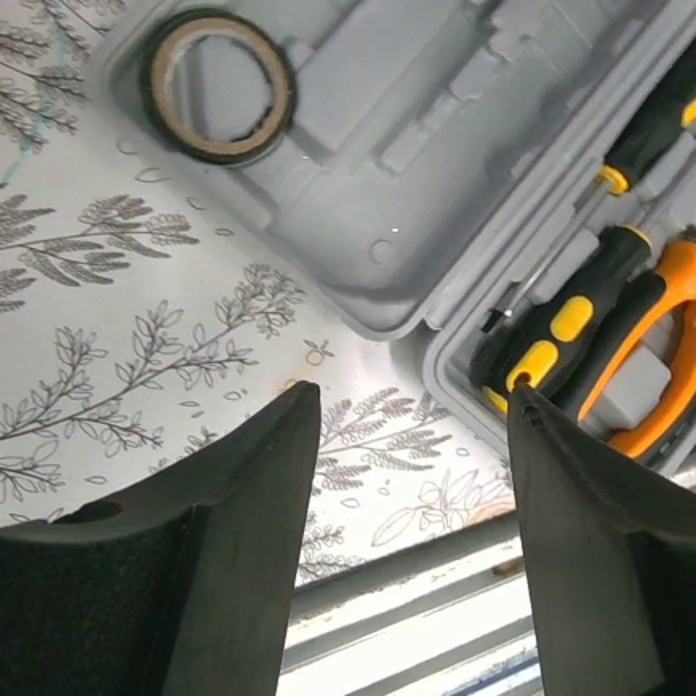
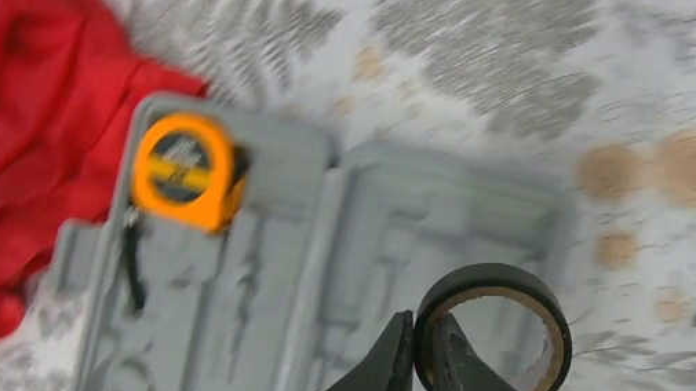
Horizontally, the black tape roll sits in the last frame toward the right.
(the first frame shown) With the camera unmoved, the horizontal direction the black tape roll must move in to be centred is right.
